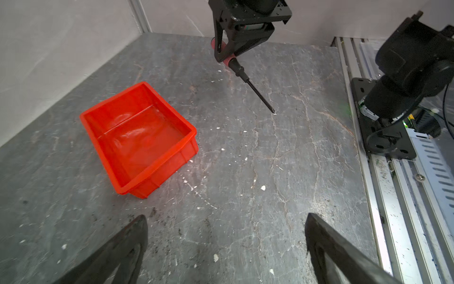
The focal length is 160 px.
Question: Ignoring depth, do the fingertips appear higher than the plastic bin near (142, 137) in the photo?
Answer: No.

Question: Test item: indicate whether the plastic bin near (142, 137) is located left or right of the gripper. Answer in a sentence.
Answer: For the plastic bin, it's left.

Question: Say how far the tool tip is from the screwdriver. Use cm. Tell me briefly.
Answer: Something like 22.3 cm.

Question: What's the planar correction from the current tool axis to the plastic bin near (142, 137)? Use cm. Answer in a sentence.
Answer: It's 17.4 cm to the left and 6.3 cm down.

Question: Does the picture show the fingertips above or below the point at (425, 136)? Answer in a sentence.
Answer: The fingertips appear below the point at (425, 136) in the picture.

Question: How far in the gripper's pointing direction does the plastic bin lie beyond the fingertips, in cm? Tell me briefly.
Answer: Approximately 24.1 cm.

